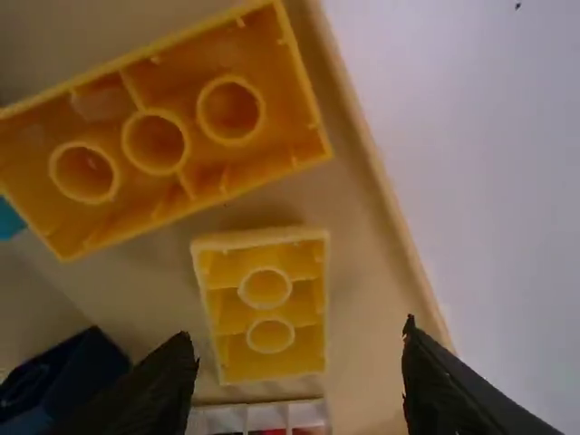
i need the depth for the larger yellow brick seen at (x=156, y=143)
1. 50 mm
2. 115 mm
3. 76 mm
3
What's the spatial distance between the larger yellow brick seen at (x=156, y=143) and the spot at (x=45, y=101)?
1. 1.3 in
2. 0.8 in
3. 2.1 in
2
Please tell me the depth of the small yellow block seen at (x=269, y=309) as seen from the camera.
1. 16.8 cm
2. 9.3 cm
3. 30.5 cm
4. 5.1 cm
2
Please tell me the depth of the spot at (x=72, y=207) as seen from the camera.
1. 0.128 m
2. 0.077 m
2
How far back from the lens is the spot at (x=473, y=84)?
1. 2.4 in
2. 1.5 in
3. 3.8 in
3
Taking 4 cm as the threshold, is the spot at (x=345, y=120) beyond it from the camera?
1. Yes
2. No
1
